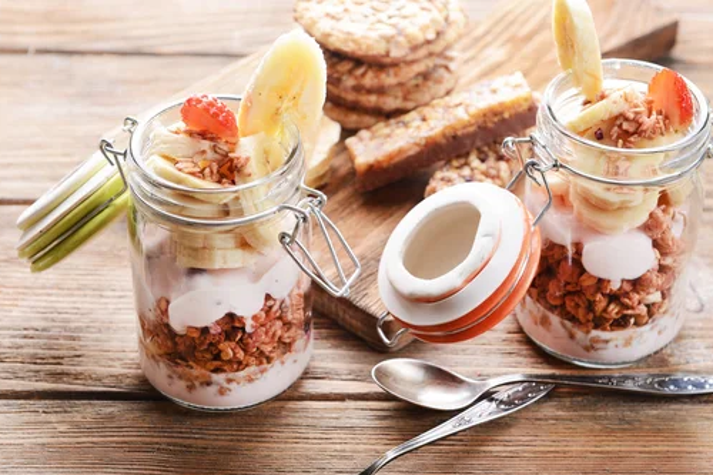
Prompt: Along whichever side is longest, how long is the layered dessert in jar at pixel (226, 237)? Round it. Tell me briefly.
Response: Best guess, 6 inches.

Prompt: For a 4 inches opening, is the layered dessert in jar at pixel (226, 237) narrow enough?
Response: Yes

